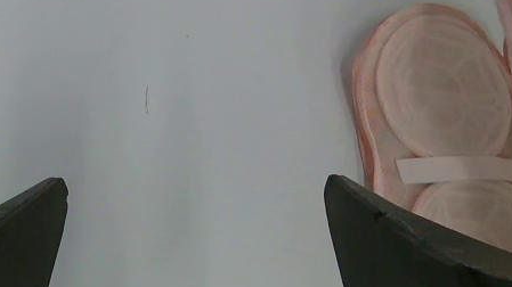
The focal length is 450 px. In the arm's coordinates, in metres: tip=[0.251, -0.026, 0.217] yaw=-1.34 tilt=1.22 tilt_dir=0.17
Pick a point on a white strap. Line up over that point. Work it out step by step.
White strap: at (436, 169)
Going straight down, the gripper lands at: (151, 241)
Error right in the picture ≈ 0.248 m
Error up in the picture ≈ 0.061 m
Picture right, in the arm's axes = (cos(yaw), sin(yaw)) = (cos(-1.34), sin(-1.34)) = (0.229, -0.973)
Picture up, in the arm's axes = (-sin(yaw), cos(yaw)) = (0.973, 0.229)
Move = error right · picture right + error up · picture up = 0.248 · (0.229, -0.973) + 0.061 · (0.973, 0.229) = (0.116, -0.227) m
Goal = tip + move = (0.251, -0.026) + (0.116, -0.227) = (0.367, -0.253) m
Distance to move = √(0.116² + (-0.227)²) = 0.255 m
Lined up before moving (within 0.02 m)? 0.255 ≥ 0.02, so no
